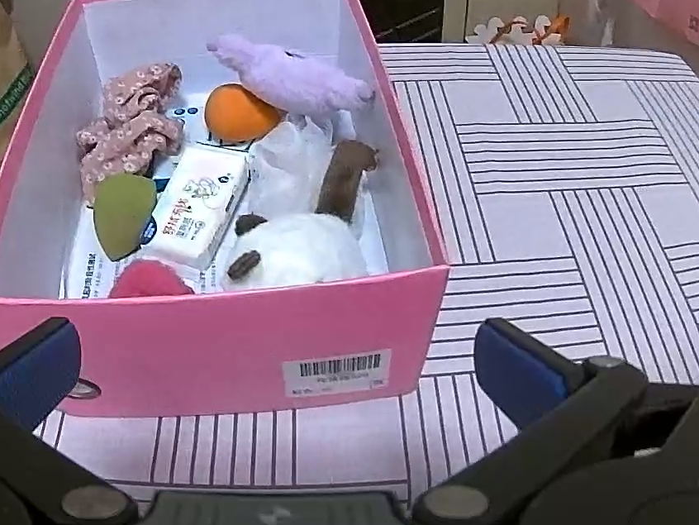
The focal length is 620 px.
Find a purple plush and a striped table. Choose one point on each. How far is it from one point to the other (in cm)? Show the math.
Purple plush: pixel (297, 75), depth ≈ 37.0 cm
Striped table: pixel (595, 183), depth ≈ 39.5 cm
Gap in the image plane ≈ 22.4 cm
Depth gap = 39.5 - 37.0 = 2.5 cm
Distance = √(gap in the image plane² + depth gap²) = √(22.4² + 2.5²) = 22.5 cm
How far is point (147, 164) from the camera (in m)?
0.40
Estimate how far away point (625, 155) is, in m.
0.41
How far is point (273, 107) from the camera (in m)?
0.41
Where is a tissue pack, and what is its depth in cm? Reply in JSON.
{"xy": [202, 207], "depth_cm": 36.5}
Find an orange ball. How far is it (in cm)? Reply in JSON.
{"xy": [235, 112], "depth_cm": 40.0}
